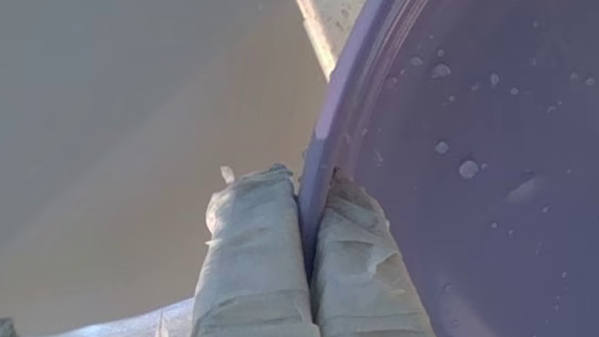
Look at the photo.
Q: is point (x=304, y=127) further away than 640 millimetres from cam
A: No
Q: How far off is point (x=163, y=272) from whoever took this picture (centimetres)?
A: Around 48.1 centimetres.
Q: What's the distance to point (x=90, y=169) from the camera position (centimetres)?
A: 47.4 centimetres from the camera.
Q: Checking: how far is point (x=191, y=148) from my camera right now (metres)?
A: It's 0.489 metres away.
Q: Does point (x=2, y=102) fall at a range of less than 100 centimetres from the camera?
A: Yes
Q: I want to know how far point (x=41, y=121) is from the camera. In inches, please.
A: Roughly 18.6 inches from the viewpoint.
